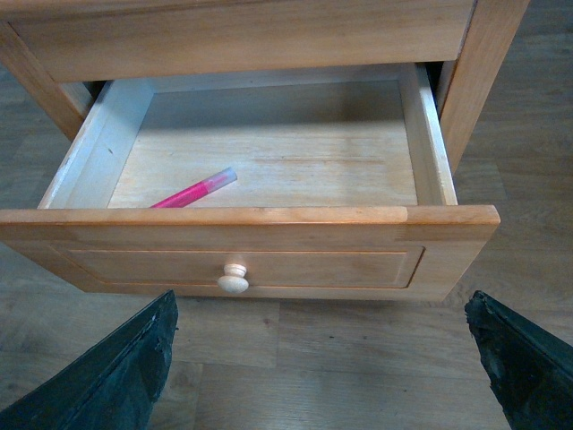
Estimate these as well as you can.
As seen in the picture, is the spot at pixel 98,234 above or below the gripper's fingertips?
Above
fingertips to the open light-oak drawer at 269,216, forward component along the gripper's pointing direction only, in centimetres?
13.0 cm
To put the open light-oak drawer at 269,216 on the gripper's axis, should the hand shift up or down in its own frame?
Down
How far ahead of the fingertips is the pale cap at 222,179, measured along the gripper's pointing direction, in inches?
11.5 in
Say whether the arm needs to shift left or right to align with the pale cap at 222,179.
Left
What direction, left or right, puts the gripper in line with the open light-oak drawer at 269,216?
Left
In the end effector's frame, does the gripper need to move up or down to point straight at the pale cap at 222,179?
Down
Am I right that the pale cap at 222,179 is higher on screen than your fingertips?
Yes
